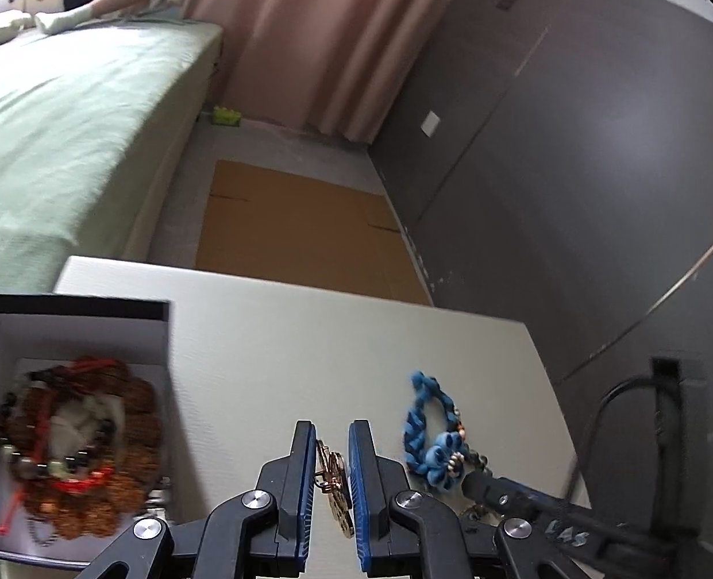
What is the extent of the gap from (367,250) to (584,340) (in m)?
0.702

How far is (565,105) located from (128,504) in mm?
1029

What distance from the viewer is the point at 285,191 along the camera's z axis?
3.831ft

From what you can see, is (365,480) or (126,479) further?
(126,479)

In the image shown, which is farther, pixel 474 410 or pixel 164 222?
pixel 164 222

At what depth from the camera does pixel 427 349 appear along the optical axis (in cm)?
28.1

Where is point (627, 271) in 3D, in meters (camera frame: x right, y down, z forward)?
(0.528, -0.056, 0.541)

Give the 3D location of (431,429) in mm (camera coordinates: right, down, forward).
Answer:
(54, 97, 230)

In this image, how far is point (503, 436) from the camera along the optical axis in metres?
0.253

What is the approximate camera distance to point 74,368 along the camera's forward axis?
13.2 centimetres

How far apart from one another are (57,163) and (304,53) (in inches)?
49.84

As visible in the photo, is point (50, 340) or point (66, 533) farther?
point (50, 340)

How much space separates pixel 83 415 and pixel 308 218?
1028 mm

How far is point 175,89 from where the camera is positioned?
1.751 feet

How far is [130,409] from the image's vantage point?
13.7 centimetres

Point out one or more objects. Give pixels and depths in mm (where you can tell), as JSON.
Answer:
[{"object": "black box", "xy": [57, 423], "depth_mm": 112}, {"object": "white worktop", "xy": [270, 354], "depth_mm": 217}, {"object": "gold ornament", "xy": [334, 486]}]

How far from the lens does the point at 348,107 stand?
145.6 centimetres

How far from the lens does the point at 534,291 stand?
2.470ft
